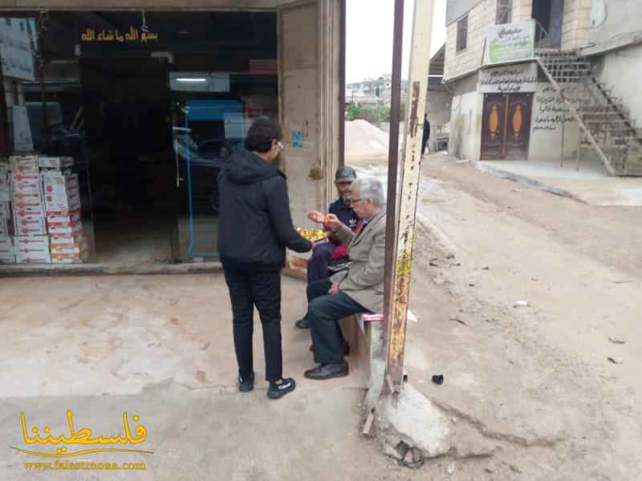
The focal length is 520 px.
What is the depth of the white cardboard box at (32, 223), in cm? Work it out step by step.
Edges: (13, 225), (46, 224)
Actual size ≈ 33.9 cm
Apparent size = √((46 - 13)² + (225 - 224)²) = 33 px
Depth = focal length × actual size / apparent size = 520 × 33.9 / 33 = 534.2 cm
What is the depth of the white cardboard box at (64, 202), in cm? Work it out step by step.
Edges: (44, 203), (80, 203)
Actual size ≈ 37.1 cm
Apparent size = 80 - 44 = 36 px
Depth = focal length × actual size / apparent size = 520 × 37.1 / 36 = 535.9 cm
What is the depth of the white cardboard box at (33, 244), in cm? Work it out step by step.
Edges: (14, 244), (49, 243)
Actual size ≈ 36.5 cm
Apparent size = √((49 - 14)² + (244 - 243)²) = 35 px
Depth = focal length × actual size / apparent size = 520 × 36.5 / 35 = 542.3 cm
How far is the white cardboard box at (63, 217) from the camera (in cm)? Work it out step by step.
Edges: (46, 219), (81, 217)
Actual size ≈ 36.6 cm
Apparent size = √((81 - 46)² + (219 - 217)²) = 35 px
Depth = focal length × actual size / apparent size = 520 × 36.6 / 35 = 543.8 cm
